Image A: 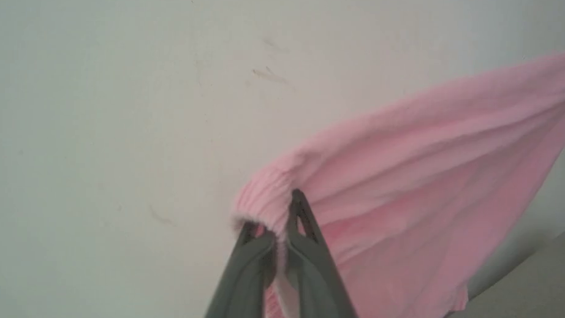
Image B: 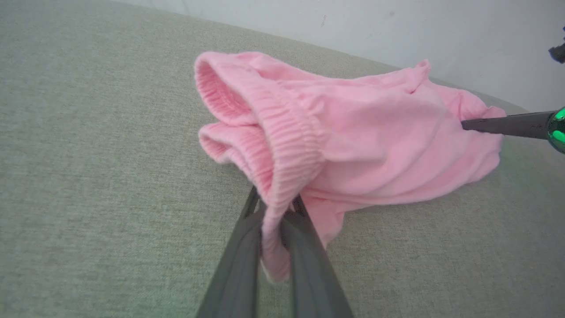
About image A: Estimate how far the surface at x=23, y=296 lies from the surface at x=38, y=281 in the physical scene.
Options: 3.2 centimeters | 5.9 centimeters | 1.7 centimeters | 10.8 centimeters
1.7 centimeters
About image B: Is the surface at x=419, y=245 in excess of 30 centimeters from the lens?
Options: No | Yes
No
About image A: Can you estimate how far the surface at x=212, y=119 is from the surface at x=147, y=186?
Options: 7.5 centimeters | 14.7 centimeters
7.5 centimeters
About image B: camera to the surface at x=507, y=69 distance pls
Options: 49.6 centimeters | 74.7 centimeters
49.6 centimeters
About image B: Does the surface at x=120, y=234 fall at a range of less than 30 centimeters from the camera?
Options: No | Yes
Yes
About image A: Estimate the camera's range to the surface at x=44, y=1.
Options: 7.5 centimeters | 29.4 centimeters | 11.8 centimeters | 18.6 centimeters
18.6 centimeters
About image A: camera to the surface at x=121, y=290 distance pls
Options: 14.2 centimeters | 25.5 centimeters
25.5 centimeters
